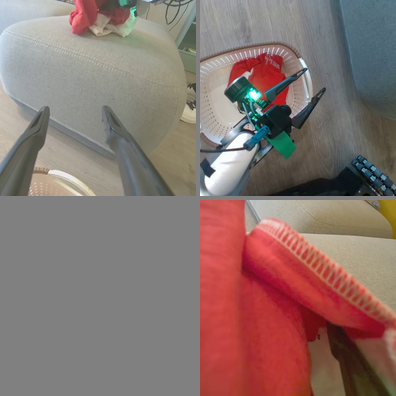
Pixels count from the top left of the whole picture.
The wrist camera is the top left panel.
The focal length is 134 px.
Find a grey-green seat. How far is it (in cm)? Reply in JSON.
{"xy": [96, 70], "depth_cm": 29.7}
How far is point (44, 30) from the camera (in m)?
0.368
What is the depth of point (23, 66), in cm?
38.7
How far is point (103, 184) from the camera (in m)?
0.409
